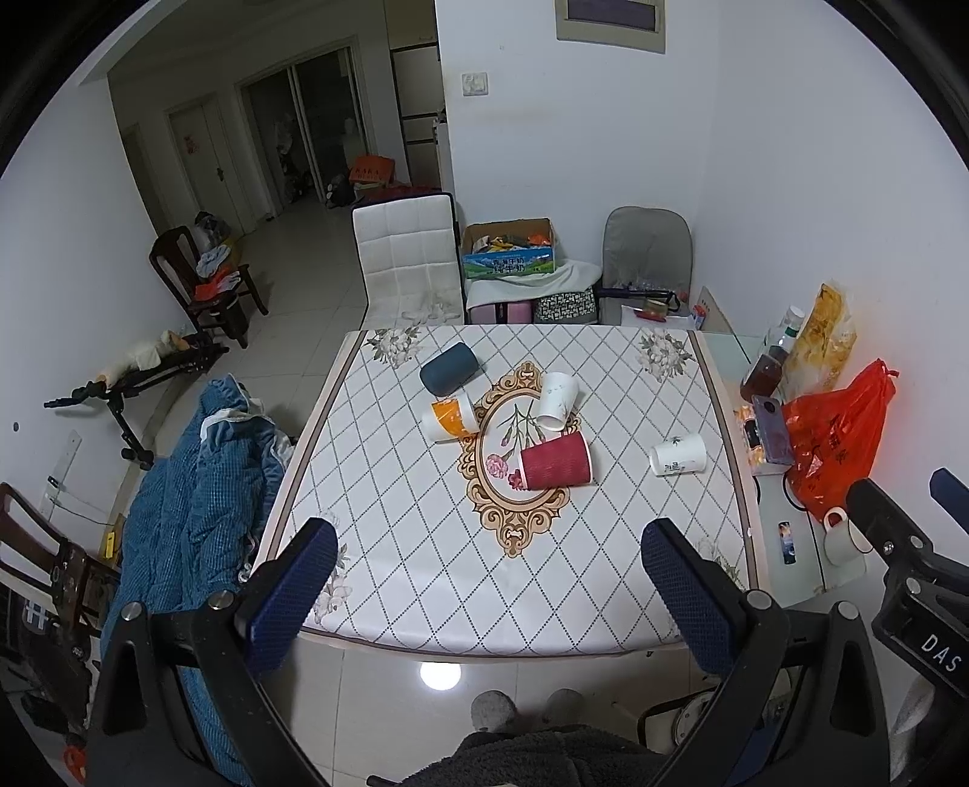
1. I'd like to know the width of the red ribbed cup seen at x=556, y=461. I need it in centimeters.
Around 10.5 cm, I'd say.
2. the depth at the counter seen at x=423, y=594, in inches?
About 19.7 in.
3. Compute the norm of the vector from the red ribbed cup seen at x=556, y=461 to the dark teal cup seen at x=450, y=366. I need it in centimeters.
They're about 28.9 cm apart.
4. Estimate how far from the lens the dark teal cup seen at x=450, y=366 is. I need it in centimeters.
About 71.3 cm from the camera.
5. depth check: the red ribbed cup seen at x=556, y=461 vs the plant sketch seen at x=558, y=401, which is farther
The plant sketch, I'd say.
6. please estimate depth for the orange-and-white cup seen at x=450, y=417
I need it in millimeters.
About 623 mm from the camera.
